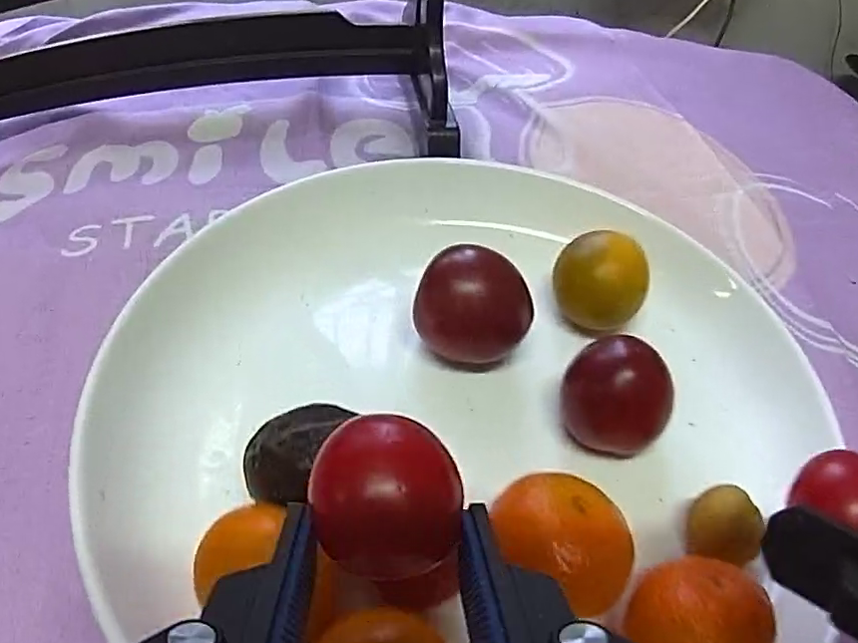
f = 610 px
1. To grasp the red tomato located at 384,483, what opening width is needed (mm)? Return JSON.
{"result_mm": 29}
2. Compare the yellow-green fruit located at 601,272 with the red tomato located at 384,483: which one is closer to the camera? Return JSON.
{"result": "red tomato"}
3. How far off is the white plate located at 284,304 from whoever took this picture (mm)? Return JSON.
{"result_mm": 230}
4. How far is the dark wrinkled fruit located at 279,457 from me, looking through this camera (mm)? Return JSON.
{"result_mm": 159}
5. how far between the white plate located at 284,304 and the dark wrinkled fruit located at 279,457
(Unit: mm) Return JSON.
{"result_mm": 86}
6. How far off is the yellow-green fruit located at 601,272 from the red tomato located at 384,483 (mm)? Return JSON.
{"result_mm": 145}
